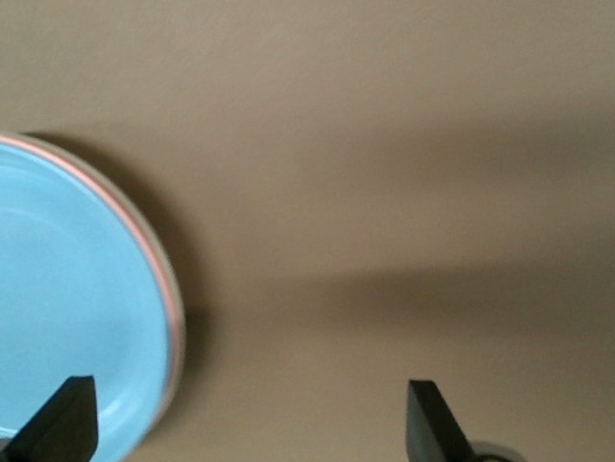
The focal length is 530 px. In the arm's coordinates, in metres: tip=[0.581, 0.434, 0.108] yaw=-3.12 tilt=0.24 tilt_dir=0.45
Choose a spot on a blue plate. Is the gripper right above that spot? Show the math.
Blue plate: at (10, 276)
Where the gripper would land: (318, 264)
Offset right in the picture ≈ -0.172 m
Offset up in the picture ≈ -0.010 m
Picture right, in the arm's axes = (cos(yaw), sin(yaw)) = (cos(-3.12), sin(-3.12)) = (-1.000, -0.022)
Picture up, in the arm's axes = (-sin(yaw), cos(yaw)) = (0.022, -1.000)
Move = offset right × picture right + offset up × picture up = -0.172 × (-1.000, -0.022) + (-0.010) × (0.022, -1.000) = (0.172, 0.014) m
Target = tip + move = (0.581, 0.434) + (0.172, 0.014) = (0.753, 0.448) m
Distance to move = √(0.172² + 0.014²) = 0.173 m
Lined up (within 0.02 m)? 0.173 ≥ 0.02, so no
